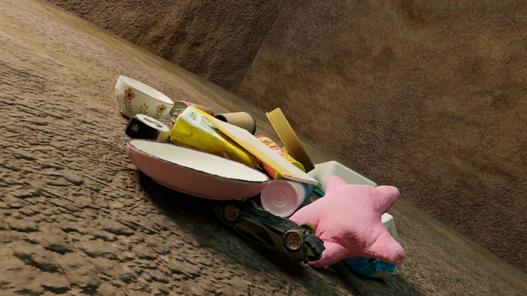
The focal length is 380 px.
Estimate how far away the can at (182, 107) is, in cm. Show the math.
Edges: (169, 117), (211, 109)
Actual size ≈ 10.7 cm
Size in the image = sqrt((211 - 169)^2 + (117 - 109)^2) = 43 px
Depth = focal length * actual size / size in the image = 380 * 10.7 / 43 = 94.6 cm
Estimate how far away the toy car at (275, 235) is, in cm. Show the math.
Edges: (211, 203), (324, 249)
Actual size ≈ 15.6 cm
Size in the image = sqrt((324 - 211)^2 + (249 - 203)^2) = 122 px
Depth = focal length * actual size / size in the image = 380 * 15.6 / 122 = 48.6 cm
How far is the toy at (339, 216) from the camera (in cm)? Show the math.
Edges: (289, 218), (404, 258)
Actual size ≈ 18.4 cm
Size in the image = sqrt((404 - 289)^2 + (258 - 218)^2) = 122 px
Depth = focal length * actual size / size in the image = 380 * 18.4 / 122 = 57.3 cm
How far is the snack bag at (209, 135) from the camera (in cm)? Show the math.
Edges: (169, 134), (258, 162)
Actual size ≈ 18.0 cm
Size in the image = sqrt((258 - 169)^2 + (162 - 134)^2) = 93 px
Depth = focal length * actual size / size in the image = 380 * 18.0 / 93 = 73.5 cm
